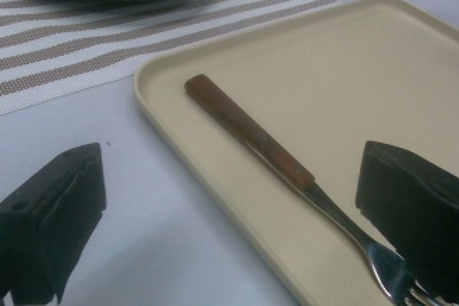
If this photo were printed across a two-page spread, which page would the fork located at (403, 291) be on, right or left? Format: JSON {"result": "right"}
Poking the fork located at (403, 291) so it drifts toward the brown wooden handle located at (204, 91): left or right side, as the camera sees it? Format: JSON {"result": "right"}
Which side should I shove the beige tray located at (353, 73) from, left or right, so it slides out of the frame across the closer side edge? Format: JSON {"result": "left"}
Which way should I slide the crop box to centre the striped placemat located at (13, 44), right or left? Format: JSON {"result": "left"}
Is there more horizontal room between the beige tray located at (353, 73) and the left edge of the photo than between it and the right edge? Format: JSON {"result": "yes"}
